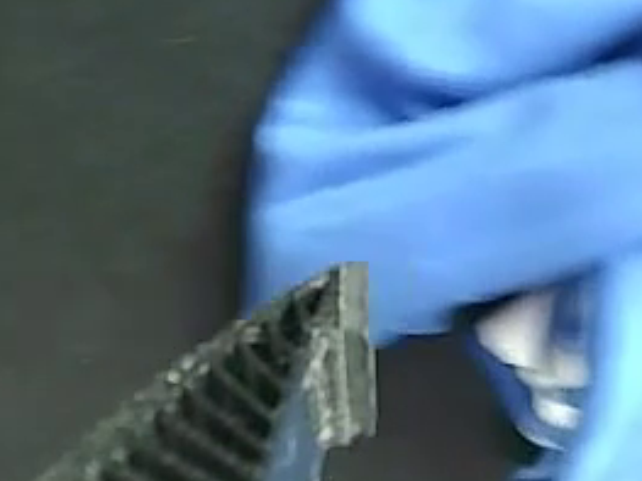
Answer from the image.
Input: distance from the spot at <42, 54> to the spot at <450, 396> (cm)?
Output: My estimate is 13.9 centimeters.
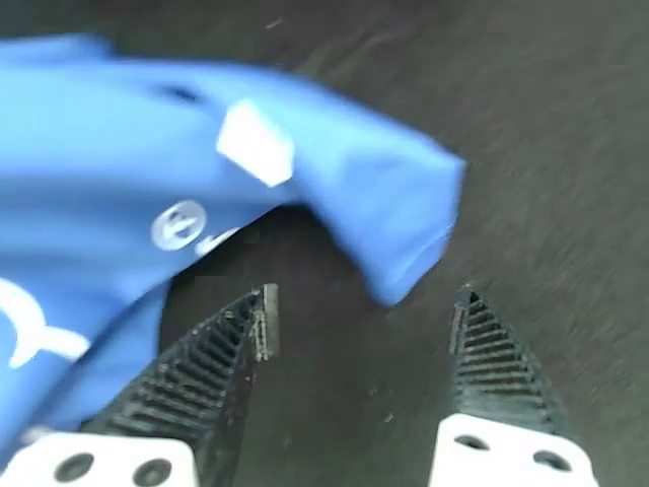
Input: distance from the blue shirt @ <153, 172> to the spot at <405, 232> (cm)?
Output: My estimate is 8.5 centimeters.
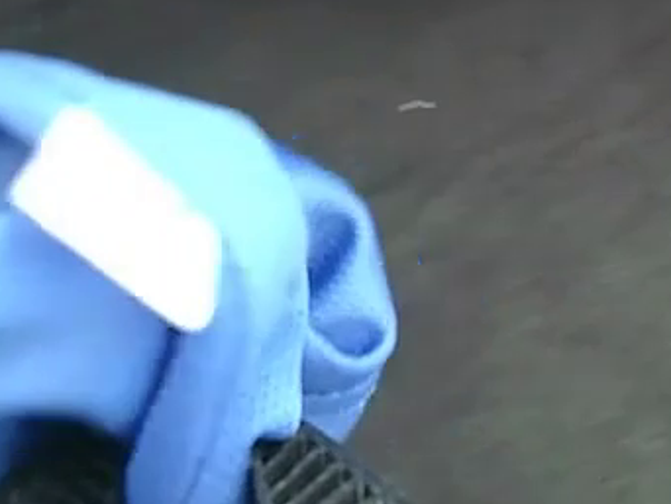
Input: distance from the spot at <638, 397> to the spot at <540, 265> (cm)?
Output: My estimate is 2.4 centimeters.
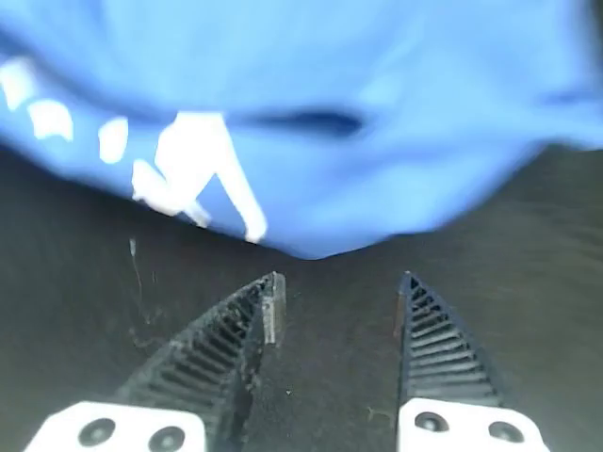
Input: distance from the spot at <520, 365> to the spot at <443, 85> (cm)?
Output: My estimate is 13.5 centimeters.
